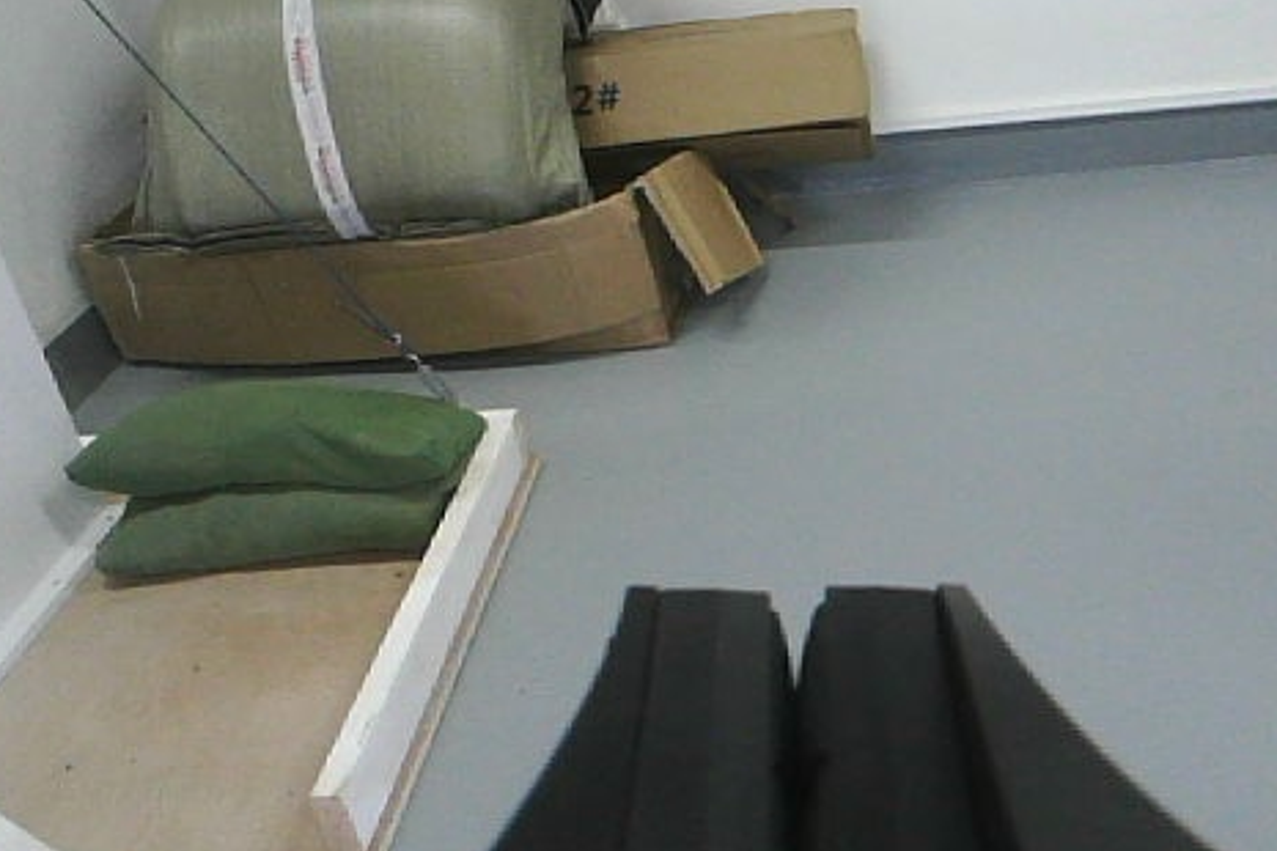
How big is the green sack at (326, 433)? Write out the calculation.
Physical size ≈ 45.2 cm
Opposite edges: (93, 440), (480, 430)
Apparent size = √((480 - 93)² + (440 - 430)²) = 387 px
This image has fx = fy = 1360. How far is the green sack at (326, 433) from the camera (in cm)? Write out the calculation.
Distance = focal length · physical size / apparent size = 1360 · 45.2 / 387 = 158.8 cm
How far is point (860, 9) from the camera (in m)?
2.364
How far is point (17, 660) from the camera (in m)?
1.568
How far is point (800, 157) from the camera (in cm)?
221.6
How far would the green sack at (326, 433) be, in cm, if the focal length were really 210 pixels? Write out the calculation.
Distance = focal length · physical size / apparent size = 210 · 45.2 / 387 = 24.5 cm
